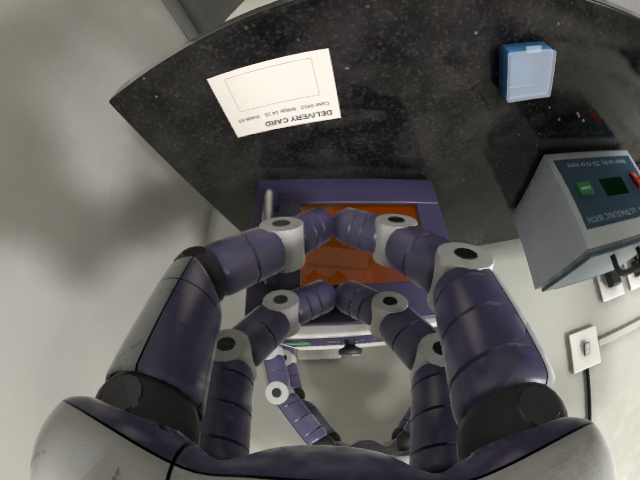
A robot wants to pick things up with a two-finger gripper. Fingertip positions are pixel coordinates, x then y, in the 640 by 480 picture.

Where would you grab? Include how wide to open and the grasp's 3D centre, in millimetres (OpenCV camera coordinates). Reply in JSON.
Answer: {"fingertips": [[486, 70], [553, 65]], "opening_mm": 76, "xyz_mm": [175, -149, 152]}

